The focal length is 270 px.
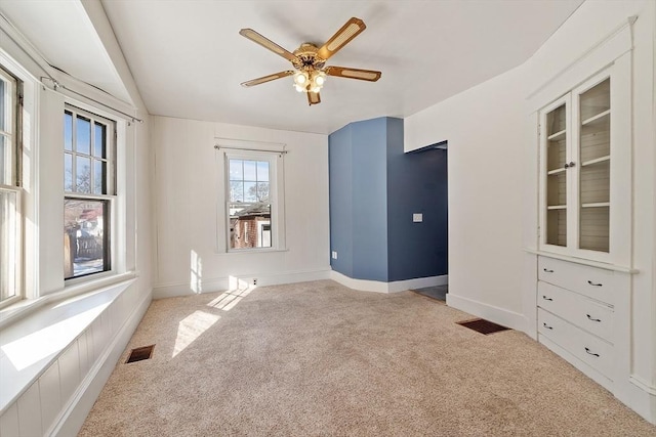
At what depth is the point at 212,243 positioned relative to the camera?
4.10m

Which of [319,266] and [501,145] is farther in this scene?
[319,266]

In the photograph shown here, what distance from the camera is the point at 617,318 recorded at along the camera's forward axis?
1.62 meters

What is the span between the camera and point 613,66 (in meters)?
1.65

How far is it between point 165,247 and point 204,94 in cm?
215

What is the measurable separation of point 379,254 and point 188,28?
3.31 metres

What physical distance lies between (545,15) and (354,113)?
2220 millimetres

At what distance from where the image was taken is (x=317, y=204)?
15.6 feet

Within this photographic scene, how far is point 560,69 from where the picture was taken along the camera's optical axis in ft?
6.79

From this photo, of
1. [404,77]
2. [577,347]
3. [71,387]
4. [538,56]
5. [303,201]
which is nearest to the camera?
[71,387]

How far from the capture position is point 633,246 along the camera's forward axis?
1531 mm

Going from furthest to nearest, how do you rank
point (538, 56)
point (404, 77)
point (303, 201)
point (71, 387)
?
point (303, 201), point (404, 77), point (538, 56), point (71, 387)

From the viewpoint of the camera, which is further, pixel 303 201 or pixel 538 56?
pixel 303 201

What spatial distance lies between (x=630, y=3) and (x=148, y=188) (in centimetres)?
463

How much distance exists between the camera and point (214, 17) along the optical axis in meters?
1.93

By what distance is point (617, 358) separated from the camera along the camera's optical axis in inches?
63.6

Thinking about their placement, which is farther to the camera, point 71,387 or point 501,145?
point 501,145

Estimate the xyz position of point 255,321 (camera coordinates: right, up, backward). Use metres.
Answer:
(-0.76, -1.10, -2.89)

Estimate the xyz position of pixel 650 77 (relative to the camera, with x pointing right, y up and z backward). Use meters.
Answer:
(1.71, 0.75, -1.45)

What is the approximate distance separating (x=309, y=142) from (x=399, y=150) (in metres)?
1.57

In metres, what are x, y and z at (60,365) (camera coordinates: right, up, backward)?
(-1.29, -0.71, -1.32)

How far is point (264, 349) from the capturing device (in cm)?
228

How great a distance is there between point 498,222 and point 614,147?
48.5 inches
